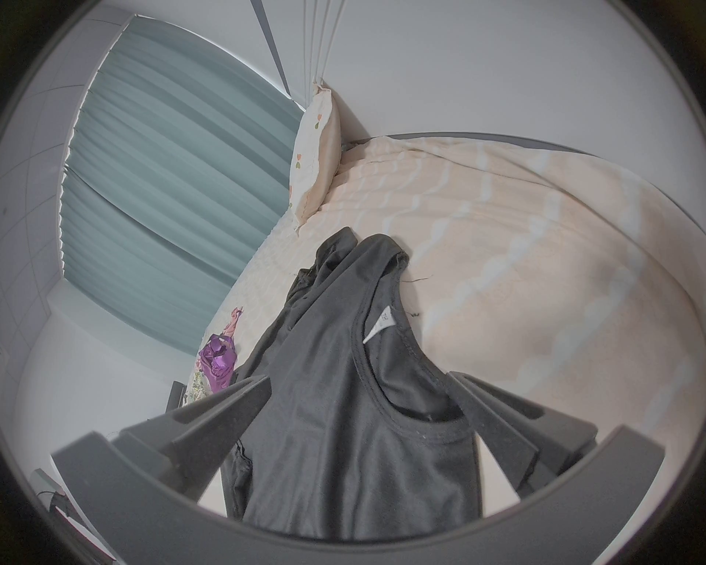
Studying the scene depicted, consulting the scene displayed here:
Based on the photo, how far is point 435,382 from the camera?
111mm

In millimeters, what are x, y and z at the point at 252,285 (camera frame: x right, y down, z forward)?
(-412, 12, 730)

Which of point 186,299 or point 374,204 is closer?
point 374,204

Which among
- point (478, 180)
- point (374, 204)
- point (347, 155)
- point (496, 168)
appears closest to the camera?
point (496, 168)

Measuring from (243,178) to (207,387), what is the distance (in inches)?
55.19

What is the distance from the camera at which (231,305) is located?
91.8 centimetres

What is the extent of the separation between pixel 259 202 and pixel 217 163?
44.9 centimetres

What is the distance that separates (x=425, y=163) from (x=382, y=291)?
9.00 inches

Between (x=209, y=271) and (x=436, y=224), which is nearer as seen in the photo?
(x=436, y=224)

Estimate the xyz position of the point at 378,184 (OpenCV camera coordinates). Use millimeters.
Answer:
(52, -190, 344)

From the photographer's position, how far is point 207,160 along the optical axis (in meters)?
1.05

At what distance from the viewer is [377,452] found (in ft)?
0.35

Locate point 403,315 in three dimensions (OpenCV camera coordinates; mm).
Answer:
(41, 26, 149)

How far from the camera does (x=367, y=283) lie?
21.6cm

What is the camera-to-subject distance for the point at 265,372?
27.7cm

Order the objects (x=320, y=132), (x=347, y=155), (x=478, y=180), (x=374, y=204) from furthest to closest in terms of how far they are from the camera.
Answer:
(x=347, y=155)
(x=320, y=132)
(x=374, y=204)
(x=478, y=180)

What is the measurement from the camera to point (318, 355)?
21.6 cm

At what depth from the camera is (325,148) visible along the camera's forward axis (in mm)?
452

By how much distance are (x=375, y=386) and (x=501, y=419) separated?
109mm

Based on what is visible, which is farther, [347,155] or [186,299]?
[186,299]

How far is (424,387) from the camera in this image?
113 mm

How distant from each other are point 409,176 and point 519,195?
0.19 meters

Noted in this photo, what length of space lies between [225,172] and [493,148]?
5.420 ft
